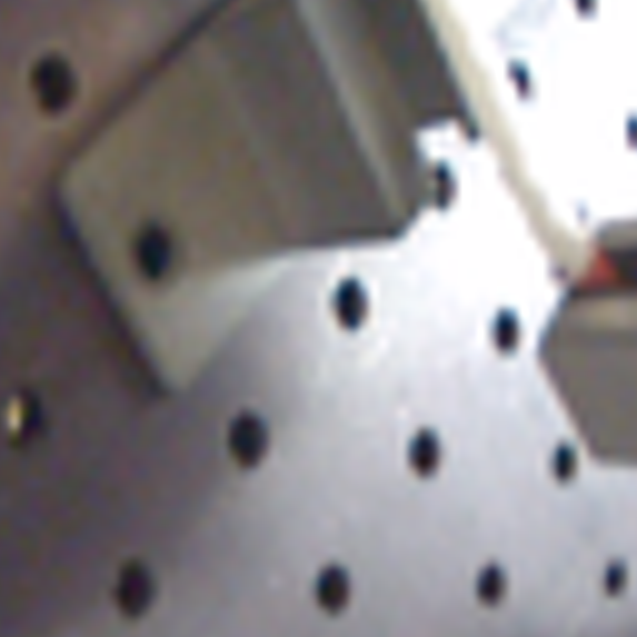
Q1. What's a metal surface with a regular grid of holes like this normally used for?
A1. Bolting down parts and fixtures

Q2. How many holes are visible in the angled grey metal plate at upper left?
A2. Just one

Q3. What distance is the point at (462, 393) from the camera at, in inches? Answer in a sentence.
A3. It's 7.1 inches away.

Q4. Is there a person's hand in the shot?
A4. No, there's no hand in view.

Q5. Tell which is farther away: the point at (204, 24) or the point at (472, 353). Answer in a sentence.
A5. The point at (472, 353) is more distant.

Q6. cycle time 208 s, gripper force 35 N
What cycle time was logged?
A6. The logged cycle time was 208 s.

